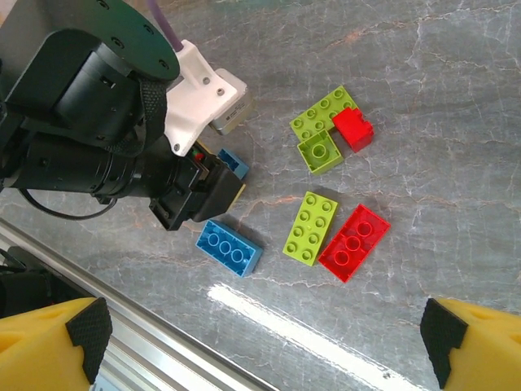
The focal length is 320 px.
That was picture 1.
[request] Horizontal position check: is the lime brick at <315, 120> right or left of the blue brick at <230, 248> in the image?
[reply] Right.
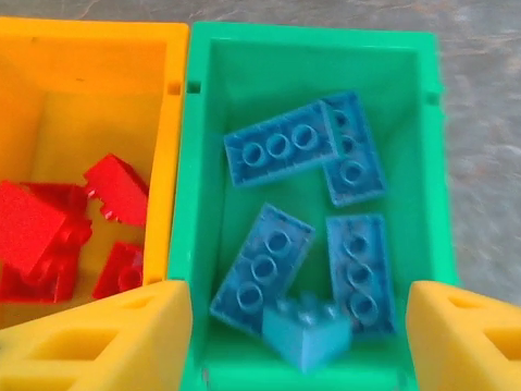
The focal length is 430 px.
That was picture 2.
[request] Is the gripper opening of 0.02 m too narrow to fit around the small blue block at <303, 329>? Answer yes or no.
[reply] Yes.
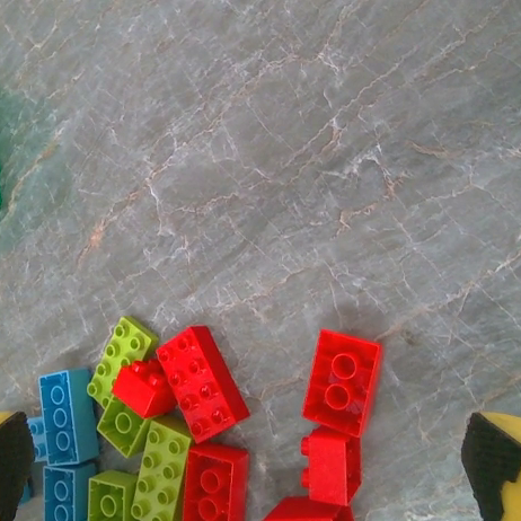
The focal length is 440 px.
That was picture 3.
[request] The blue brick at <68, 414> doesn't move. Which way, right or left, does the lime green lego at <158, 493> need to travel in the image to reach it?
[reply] Left.
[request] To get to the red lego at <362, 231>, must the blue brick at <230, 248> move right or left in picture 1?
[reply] Right.
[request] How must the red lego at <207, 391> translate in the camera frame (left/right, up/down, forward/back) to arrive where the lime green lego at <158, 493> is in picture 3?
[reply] Left 0.03 m; down 0.06 m; forward 0.01 m.
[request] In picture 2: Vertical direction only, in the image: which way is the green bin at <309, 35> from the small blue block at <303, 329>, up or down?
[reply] Up.
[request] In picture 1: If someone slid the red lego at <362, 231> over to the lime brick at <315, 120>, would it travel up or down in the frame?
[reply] Up.
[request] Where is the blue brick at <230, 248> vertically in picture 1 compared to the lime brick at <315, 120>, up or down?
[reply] Down.
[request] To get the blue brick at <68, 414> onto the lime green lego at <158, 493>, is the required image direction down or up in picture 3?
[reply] Down.
